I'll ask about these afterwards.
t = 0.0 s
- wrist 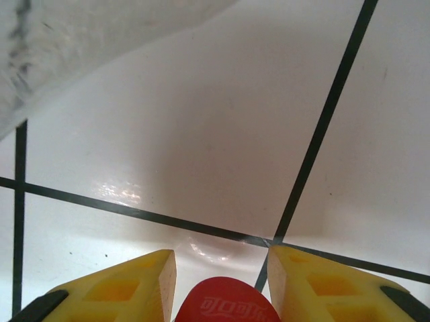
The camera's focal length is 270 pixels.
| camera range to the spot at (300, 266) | 7 cm |
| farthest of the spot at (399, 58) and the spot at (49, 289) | The spot at (49, 289) |
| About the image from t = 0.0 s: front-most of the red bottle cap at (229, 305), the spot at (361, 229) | The red bottle cap at (229, 305) |
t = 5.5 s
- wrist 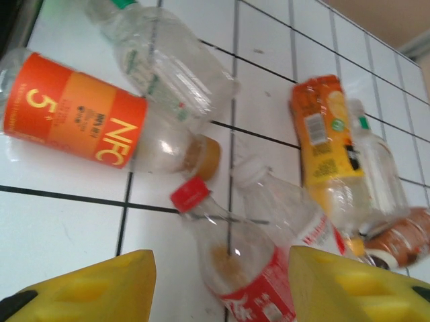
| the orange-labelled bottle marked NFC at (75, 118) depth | 16 cm |
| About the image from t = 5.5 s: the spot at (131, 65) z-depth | 23 cm |
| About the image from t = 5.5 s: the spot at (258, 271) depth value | 19 cm |
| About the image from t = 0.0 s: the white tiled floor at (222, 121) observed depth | 9 cm |
